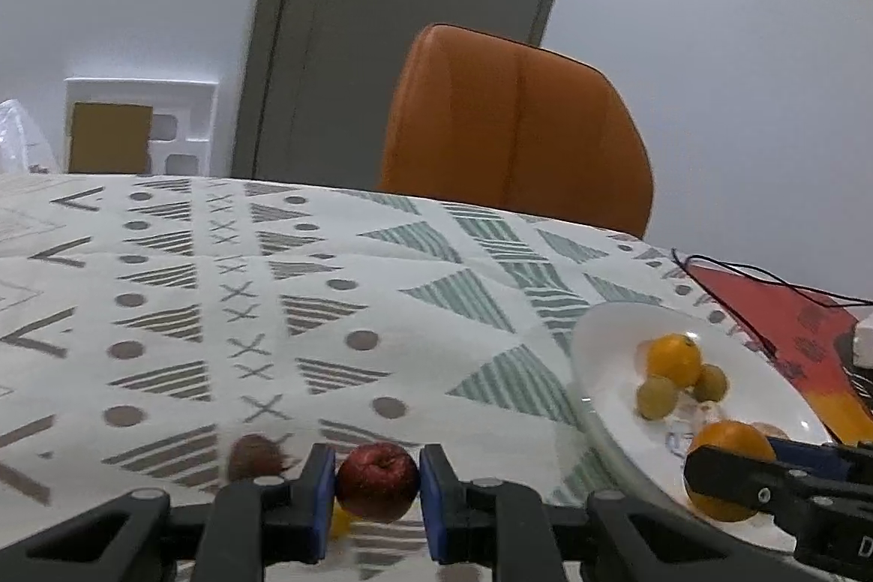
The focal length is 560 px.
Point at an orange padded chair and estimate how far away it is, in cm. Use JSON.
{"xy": [518, 132], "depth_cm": 77.3}
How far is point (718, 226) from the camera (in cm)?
98.4
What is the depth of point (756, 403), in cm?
31.8
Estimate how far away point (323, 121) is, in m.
1.594
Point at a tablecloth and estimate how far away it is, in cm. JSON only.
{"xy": [10, 304], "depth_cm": 26.1}
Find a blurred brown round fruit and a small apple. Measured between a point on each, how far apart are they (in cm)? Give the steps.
Blurred brown round fruit: pixel (253, 459), depth: about 20.4 cm
Small apple: pixel (379, 483), depth: about 13.0 cm
Gap in the image plane: about 5.0 cm
Depth gap = 20.4 - 13.0 = 7.4 cm
Straight-line distance = sqrt(gap in the image plane^2 + depth gap^2) = sqrt(5.0^2 + 7.4^2) = 8.9 cm
